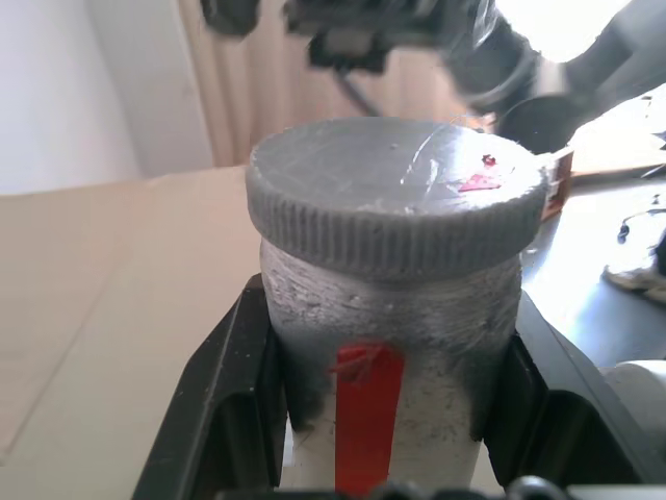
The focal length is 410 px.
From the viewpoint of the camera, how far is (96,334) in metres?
0.34

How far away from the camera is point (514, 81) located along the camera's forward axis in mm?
291

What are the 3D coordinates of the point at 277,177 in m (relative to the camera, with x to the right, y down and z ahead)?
(-0.008, -0.010, 0.059)

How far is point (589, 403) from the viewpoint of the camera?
5.8 cm

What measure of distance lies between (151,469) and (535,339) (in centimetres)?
6.1

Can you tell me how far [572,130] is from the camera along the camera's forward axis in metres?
0.32

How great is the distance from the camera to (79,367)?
0.30 metres

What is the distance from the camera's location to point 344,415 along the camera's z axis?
6.5 centimetres

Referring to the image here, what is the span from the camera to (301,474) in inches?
3.30

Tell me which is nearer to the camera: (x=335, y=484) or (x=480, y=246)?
(x=480, y=246)

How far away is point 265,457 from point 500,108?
307mm

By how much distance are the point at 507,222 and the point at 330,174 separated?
0.083 ft

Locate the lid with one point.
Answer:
(398,196)

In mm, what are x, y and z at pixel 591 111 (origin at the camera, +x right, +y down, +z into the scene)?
(195, -104, 306)

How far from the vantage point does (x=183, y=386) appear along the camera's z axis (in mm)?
61

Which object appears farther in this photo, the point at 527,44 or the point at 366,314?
the point at 527,44

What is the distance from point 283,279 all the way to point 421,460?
0.04 metres

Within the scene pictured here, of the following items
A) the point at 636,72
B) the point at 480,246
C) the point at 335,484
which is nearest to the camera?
the point at 480,246
